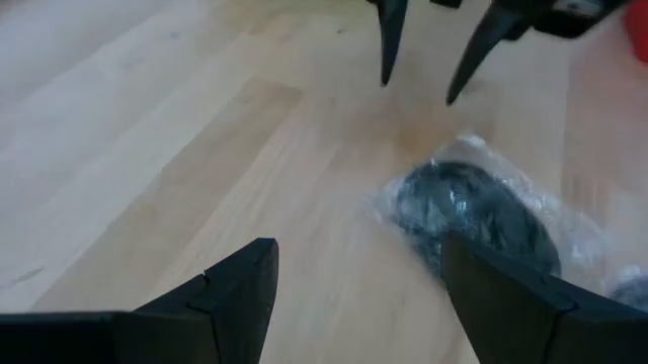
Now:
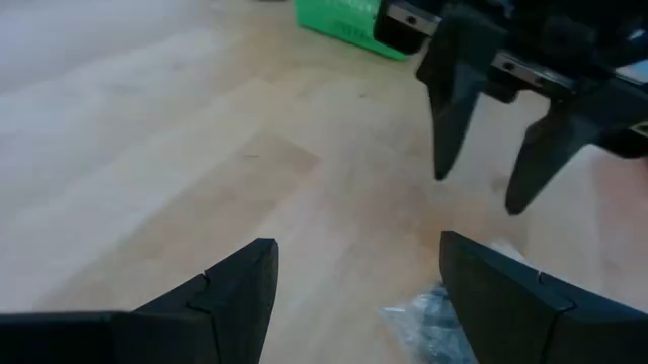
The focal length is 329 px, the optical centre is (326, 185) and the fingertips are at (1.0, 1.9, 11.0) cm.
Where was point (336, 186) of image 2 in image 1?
[319, 113]
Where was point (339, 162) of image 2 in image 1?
[321, 92]
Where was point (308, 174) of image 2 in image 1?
[294, 107]
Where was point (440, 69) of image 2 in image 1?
out of view
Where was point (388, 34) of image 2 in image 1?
out of view
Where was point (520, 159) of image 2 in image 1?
[464, 56]
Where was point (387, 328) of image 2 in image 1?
[367, 210]
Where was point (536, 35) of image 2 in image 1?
out of view
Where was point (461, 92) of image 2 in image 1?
[391, 5]
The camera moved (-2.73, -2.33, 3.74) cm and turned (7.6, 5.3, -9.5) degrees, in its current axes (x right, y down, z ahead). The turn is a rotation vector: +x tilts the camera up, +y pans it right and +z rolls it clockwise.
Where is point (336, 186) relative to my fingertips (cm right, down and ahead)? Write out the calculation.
Same point in image 1: (319, 113)
Lens distortion: small
Corrected for the turn = (319, 113) rotated by (-7.6, -5.3, 9.5) degrees = (297, 155)
Parallax in x = 297 − 336 = -39 px
Pixels from centre = 297 − 326 = -29 px
Depth = (focal length × move right − pixels from centre × move ahead) / parallax = (329 × (-2.73) − (-29) × 3.74) / (-39) = (-898.17 − (-108.46)) / (-39) = -789.71 / (-39) = 20.2 cm
Right of the camera = (x − centre x) × depth / focal length = (336 − 326) × 20.2 / 329 = 0.6 cm
Down from the camera = (y − centre y) × depth / focal length = (186 − 185) × 20.2 / 329 = 0.1 cm
From the fingertips = (right, down, depth) − fingertips = (0.6, 0.1, 20.2) − (1.0, 1.9, 11.0) = (-0.4, -1.8, 9.2) cm
Between the fingers? no
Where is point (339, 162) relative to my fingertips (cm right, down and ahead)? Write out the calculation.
Same point in image 1: (321, 92)
Lens distortion: small
Corrected for the turn = (321, 92) rotated by (-7.6, -5.3, 9.5) degrees = (303, 135)
Parallax in x = 303 − 339 = -36 px
Pixels from centre = 303 − 326 = -23 px
Depth = (focal length × move right − pixels from centre × move ahead) / parallax = (329 × (-2.73) − (-23) × 3.74) / (-36) = (-898.17 − (-86.02)) / (-36) = -812.15 / (-36) = 22.6 cm
Right of the camera = (x − centre x) × depth / focal length = (339 − 326) × 22.6 / 329 = 0.9 cm
Down from the camera = (y − centre y) × depth / focal length = (162 − 185) × 22.6 / 329 = -1.6 cm
From the fingertips = (right, down, depth) − fingertips = (0.9, -1.6, 22.6) − (1.0, 1.9, 11.0) = (-0.1, -3.5, 11.6) cm
Between the fingers? no
